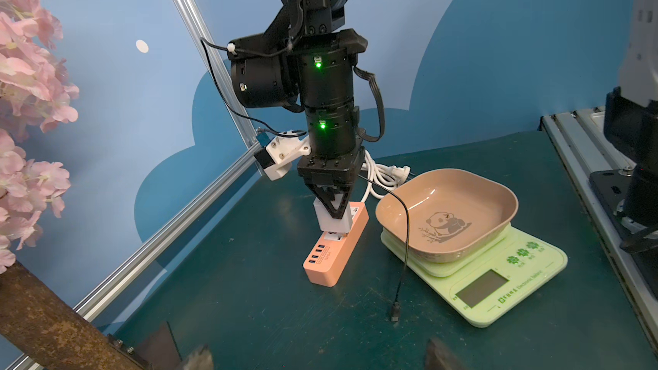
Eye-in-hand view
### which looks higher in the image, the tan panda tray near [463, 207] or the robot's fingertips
the tan panda tray near [463, 207]

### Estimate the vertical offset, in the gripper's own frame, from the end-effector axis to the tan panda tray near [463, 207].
down 0.079 m

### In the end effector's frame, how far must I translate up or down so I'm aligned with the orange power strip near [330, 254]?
down 0.150 m

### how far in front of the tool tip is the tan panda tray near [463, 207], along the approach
0.243 m

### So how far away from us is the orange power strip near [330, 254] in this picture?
0.378 m

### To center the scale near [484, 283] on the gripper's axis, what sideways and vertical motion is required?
right 0.182 m, down 0.114 m

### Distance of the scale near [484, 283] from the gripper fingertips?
0.262 m

